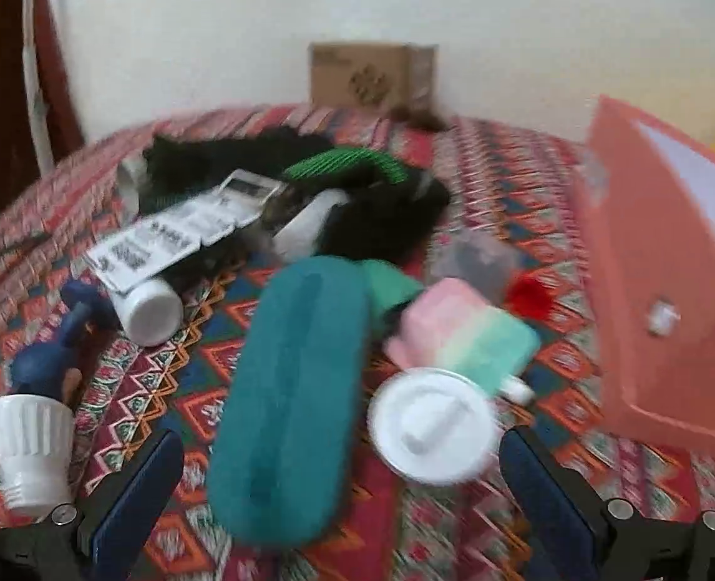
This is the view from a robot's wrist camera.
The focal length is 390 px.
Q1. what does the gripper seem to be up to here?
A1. It looks like it may be about to pick up items from the cluttered cloth, perhaps to sort or tidy them.

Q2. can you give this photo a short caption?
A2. A robot gripper hovers over a jumble of small items on a colorful patterned cloth.

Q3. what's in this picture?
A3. A teal oblong case, a round white lid-like object, a pink and green pastel item, some dark fabric and other odds and ends lie on a red patterned cloth, with a coral-colored bin on the right and a cardboard box at the back.

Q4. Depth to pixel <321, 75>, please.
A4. Depth: 51.5 centimeters.

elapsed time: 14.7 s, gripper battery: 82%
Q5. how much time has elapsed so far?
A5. 14.7 s have elapsed.

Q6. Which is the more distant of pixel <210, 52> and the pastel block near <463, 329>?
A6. Farther: pixel <210, 52>

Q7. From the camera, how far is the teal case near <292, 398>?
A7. About 14.6 centimeters from the camera.

